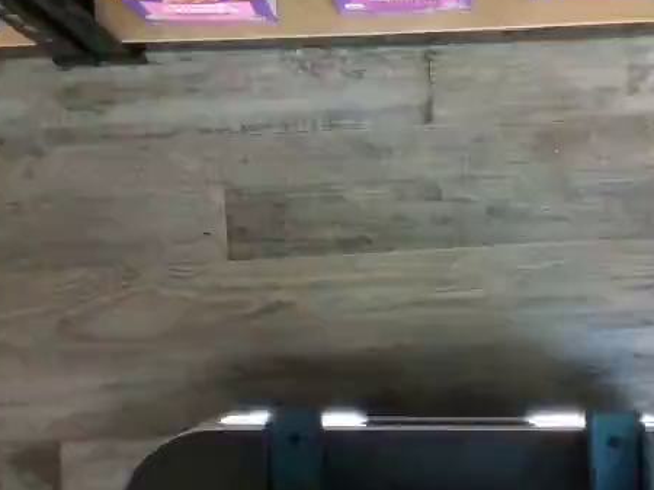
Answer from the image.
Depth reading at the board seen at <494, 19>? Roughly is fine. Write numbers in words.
thirty-seven inches
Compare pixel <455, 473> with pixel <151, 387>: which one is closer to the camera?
pixel <455, 473>
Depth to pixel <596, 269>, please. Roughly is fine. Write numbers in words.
thirty-eight inches
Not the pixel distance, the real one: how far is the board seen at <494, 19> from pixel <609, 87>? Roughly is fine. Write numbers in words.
six inches
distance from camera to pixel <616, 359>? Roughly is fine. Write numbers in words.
thirty-eight inches
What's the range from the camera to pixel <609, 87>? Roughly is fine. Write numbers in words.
thirty-nine inches
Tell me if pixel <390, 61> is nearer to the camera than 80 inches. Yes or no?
yes
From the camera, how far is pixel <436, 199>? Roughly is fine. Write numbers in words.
thirty-nine inches
